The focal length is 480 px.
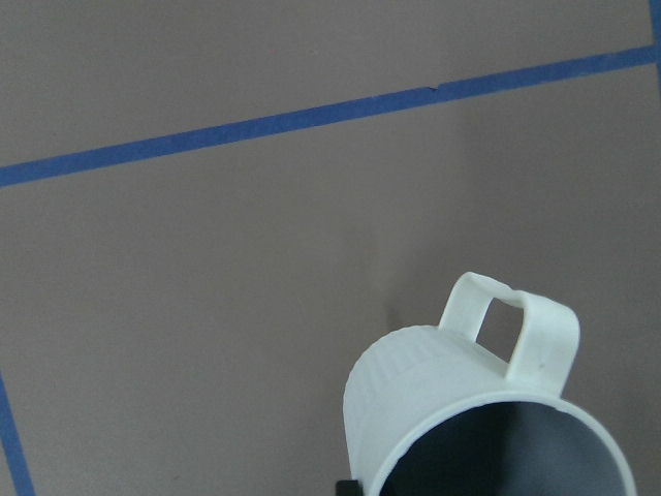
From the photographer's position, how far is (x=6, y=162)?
0.821ft

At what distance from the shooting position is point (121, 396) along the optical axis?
26.6 cm

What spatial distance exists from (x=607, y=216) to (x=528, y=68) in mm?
95

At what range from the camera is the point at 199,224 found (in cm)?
26.0

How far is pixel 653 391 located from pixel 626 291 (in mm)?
64

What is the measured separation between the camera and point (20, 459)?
0.871ft

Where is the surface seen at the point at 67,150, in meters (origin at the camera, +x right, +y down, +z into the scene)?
(-0.138, -0.053, 0.252)

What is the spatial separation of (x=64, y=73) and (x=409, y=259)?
0.680 feet

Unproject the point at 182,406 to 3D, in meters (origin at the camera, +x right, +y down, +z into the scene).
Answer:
(-0.083, 0.087, 0.269)

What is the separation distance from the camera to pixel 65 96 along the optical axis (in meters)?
0.249

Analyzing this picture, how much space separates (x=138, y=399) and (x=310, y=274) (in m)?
0.118

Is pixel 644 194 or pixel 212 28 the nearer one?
pixel 212 28

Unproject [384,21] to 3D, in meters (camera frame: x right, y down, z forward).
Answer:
(0.029, -0.123, 0.256)

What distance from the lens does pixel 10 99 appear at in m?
0.247

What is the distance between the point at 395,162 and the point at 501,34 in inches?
3.55

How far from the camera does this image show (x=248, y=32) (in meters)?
0.252

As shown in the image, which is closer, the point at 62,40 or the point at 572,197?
the point at 62,40

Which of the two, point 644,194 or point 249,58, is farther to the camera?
point 644,194

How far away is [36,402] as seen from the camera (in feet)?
0.864

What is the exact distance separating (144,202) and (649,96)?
11.28 inches

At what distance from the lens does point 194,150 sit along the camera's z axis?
25.6 centimetres
